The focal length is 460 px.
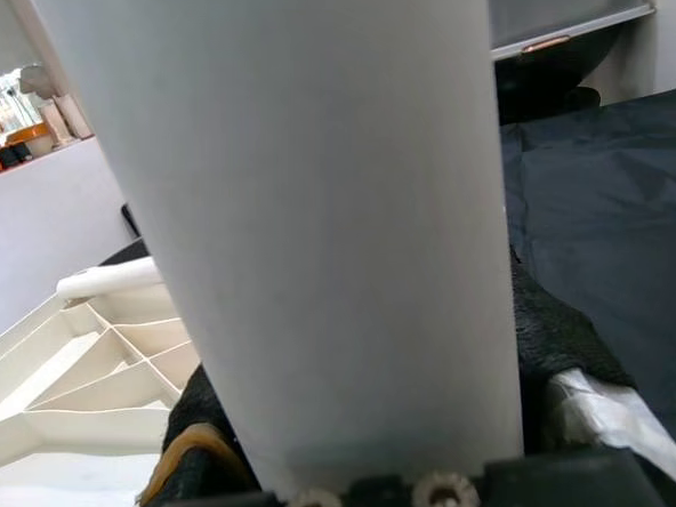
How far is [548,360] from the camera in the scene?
0.065 meters

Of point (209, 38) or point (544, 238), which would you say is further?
point (544, 238)

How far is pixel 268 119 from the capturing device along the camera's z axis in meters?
0.044

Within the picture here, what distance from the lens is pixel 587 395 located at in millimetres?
65

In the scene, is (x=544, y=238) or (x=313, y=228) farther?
(x=544, y=238)

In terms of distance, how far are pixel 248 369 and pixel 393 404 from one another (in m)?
0.020

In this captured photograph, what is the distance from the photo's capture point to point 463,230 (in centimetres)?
5.5

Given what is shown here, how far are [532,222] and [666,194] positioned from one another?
12.0cm

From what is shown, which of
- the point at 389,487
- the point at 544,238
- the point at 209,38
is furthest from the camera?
the point at 544,238

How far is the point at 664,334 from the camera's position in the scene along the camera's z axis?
255 mm

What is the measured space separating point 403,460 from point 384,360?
0.063 ft

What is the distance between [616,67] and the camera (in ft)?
2.484

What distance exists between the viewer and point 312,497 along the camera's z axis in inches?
2.40

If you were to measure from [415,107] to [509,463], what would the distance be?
0.048 metres

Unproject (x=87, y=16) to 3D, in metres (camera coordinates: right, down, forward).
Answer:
(-0.024, -0.022, 0.043)

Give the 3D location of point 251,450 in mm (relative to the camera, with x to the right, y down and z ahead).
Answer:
(-13, 29, 68)

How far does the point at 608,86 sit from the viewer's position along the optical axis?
78.2 centimetres

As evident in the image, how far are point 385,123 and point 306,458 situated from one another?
48 mm

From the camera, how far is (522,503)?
0.184 feet

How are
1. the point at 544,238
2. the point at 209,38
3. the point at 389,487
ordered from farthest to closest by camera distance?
the point at 544,238 > the point at 389,487 > the point at 209,38

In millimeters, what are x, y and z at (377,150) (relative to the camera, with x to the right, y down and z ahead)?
(4, -10, 47)

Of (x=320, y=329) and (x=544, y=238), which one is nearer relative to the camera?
(x=320, y=329)
